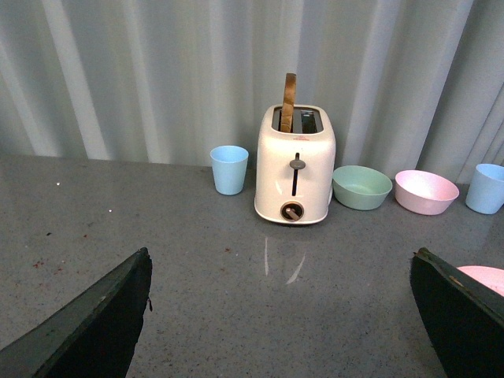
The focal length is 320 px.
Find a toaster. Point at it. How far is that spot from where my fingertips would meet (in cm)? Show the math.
Where the fingertips would meet: pixel (279, 259), depth ≈ 10.2 cm
Toaster: pixel (294, 159), depth ≈ 49.0 cm
Ahead = object depth − fingertip depth = 49.0 − 10.2 = 38.8 cm
Right of the fingertips ≈ 5.8 cm
Down from the fingertips ≈ -7.4 cm
Total distance = √(ahead² + right² + down²) = √(38.8² + 5.8² + (-7.4)²) = 39.9 cm
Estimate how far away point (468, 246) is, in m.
0.543
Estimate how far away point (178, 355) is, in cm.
36.0
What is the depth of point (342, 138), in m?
0.699
